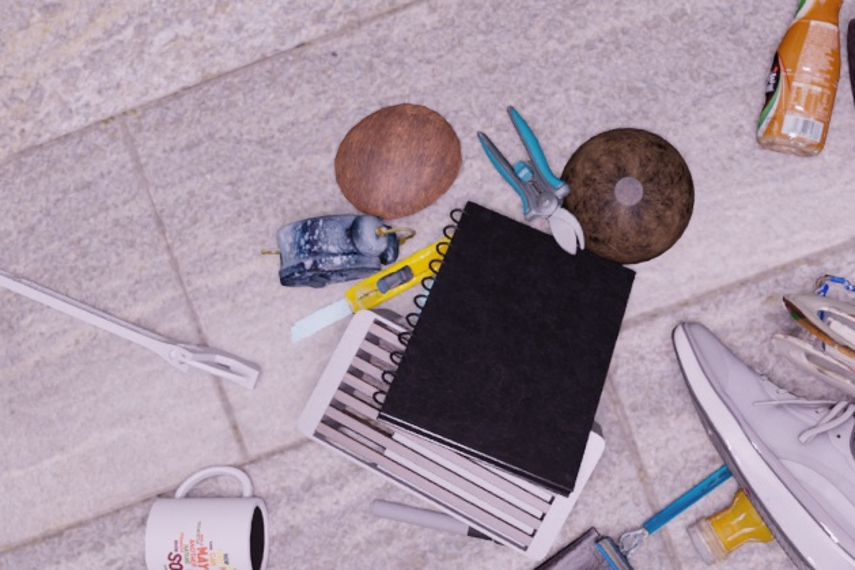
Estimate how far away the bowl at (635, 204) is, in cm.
107.9
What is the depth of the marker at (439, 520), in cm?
111.7
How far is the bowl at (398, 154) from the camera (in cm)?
108.9
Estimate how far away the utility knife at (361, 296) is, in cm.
111.5
